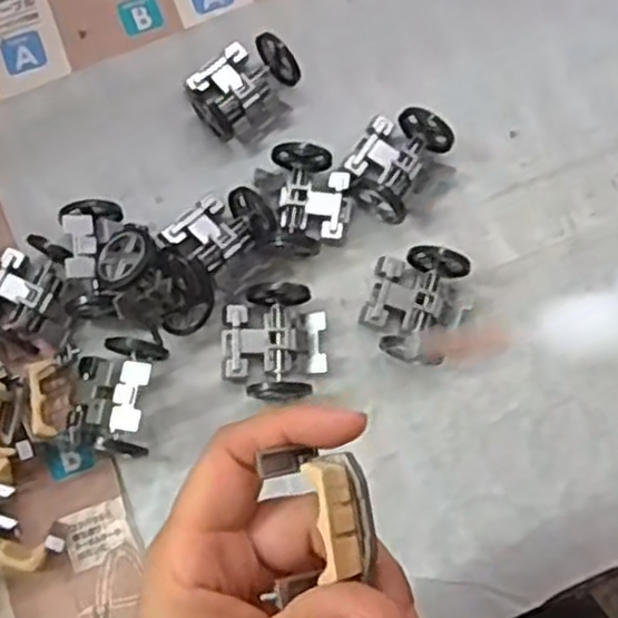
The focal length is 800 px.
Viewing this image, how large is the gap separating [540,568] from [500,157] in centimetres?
18.6

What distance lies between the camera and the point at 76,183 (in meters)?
0.365

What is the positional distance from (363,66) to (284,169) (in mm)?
69

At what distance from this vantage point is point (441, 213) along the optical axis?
0.378 meters

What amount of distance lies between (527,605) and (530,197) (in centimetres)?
18.2

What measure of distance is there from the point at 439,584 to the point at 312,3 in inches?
10.93

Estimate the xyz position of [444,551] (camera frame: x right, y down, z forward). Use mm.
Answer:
(56, 103, 341)

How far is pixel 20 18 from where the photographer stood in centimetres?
38.4

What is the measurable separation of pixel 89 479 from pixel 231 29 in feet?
0.736

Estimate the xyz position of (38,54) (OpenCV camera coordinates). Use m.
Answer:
(-0.132, -0.124, 0.381)

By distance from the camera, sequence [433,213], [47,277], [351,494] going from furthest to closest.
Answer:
[433,213]
[47,277]
[351,494]

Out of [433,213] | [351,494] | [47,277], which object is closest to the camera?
[351,494]

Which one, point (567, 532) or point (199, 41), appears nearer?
point (567, 532)

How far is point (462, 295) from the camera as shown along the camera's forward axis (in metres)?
0.364

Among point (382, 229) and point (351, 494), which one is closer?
point (351, 494)

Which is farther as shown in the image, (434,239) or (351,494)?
(434,239)

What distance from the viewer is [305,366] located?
1.158 feet

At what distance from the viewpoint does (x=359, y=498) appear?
21.4 cm

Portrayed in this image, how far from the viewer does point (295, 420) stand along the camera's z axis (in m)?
0.223

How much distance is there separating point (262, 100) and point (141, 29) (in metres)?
0.072

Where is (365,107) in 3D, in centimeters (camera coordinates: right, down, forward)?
(2.6, -9.7, 38.6)

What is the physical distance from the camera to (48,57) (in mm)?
382

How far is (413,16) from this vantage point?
0.397 metres
